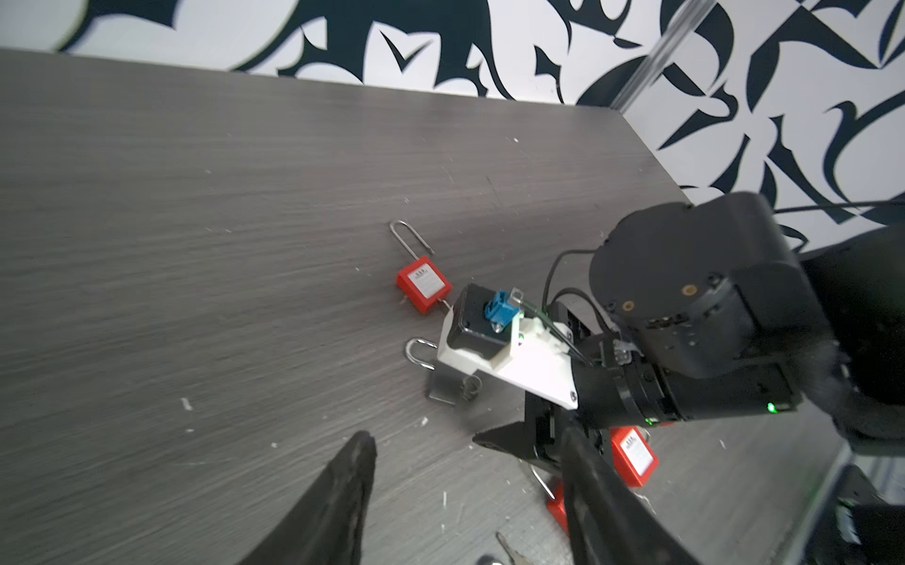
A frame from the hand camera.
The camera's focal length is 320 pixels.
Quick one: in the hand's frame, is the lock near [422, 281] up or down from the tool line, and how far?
6.9 cm down.
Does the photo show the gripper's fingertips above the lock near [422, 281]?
No.
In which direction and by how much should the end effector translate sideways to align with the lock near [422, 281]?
3.9 cm left.
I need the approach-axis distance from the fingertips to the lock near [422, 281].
22.7 cm.
